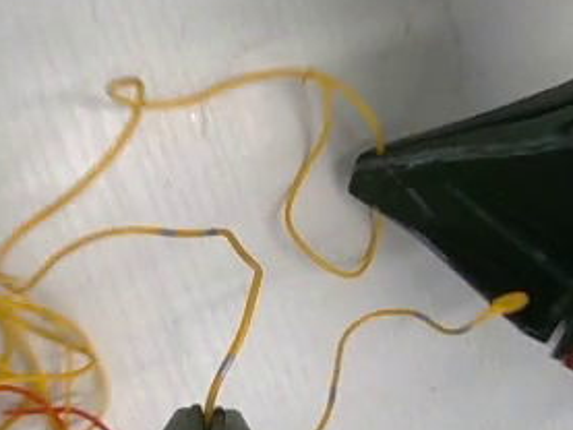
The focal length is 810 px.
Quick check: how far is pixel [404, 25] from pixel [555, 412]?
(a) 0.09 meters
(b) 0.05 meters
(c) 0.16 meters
c
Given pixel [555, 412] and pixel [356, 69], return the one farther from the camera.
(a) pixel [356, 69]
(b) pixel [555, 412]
b
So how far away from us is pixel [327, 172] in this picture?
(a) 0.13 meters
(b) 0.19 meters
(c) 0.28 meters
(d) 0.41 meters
c
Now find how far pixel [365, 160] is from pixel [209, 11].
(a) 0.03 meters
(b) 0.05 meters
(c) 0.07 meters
c
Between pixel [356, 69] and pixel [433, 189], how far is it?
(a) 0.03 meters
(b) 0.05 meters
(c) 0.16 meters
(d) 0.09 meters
b
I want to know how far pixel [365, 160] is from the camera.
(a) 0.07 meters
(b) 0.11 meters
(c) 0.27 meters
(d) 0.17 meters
c
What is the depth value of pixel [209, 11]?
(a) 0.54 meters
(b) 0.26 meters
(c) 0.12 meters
b
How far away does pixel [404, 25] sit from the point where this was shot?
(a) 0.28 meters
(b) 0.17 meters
a
